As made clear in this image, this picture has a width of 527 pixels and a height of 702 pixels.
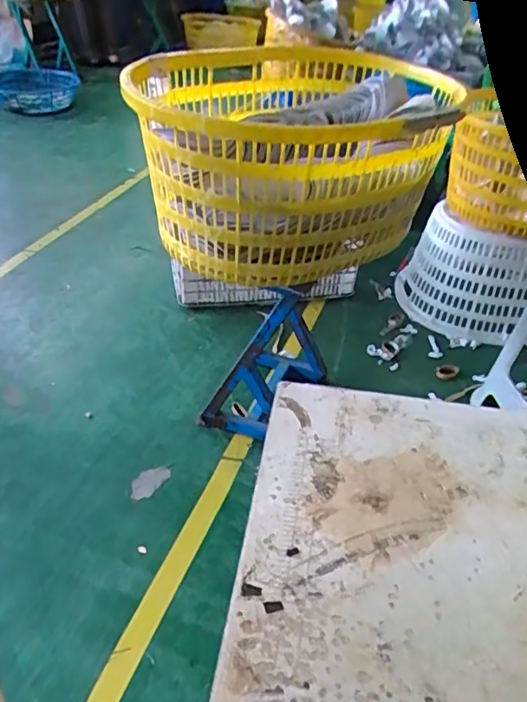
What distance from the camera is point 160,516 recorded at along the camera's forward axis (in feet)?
3.697

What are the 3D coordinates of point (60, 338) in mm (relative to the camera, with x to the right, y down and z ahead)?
(-555, -34, 1505)

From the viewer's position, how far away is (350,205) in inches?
33.17

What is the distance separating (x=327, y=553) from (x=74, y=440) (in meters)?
1.066

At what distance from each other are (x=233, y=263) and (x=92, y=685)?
725mm

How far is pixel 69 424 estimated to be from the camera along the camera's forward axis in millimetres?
1294

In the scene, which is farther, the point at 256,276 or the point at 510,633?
the point at 256,276

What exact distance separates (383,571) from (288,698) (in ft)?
0.273

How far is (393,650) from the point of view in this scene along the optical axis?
0.887 feet

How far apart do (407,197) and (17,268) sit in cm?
123.7

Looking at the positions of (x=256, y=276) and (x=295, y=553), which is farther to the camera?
(x=256, y=276)

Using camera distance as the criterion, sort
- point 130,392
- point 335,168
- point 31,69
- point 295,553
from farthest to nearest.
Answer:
point 31,69, point 130,392, point 335,168, point 295,553

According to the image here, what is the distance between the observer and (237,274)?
900 mm

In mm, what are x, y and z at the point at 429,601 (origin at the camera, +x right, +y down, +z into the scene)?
(87, 132, 289)

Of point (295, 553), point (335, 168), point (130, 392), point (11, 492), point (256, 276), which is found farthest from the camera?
point (130, 392)

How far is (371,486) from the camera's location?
345 mm

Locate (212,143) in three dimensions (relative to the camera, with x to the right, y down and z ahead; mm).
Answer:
(-68, -277, 734)

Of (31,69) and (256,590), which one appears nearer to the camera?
(256,590)

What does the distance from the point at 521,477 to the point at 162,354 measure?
1.236 meters

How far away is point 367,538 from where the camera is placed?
31.8 centimetres

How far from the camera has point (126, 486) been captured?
1.178m

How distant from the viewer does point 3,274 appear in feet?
5.512

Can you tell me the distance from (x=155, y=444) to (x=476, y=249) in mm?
980
